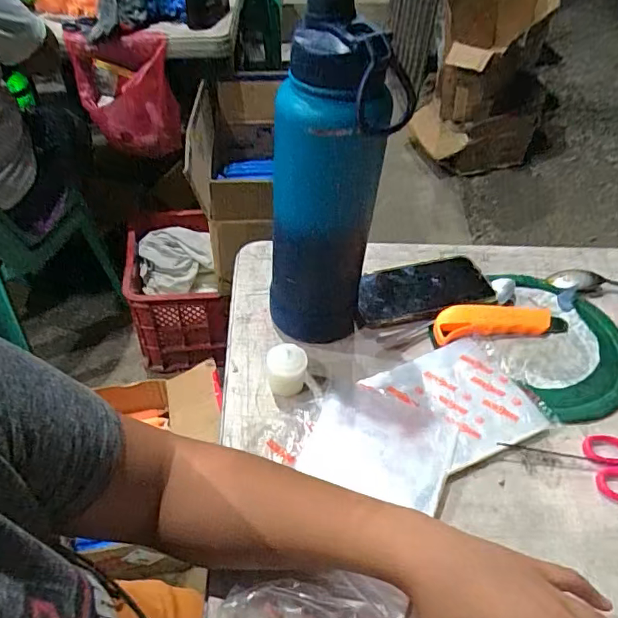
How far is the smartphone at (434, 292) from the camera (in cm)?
55.9
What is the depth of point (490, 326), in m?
0.52
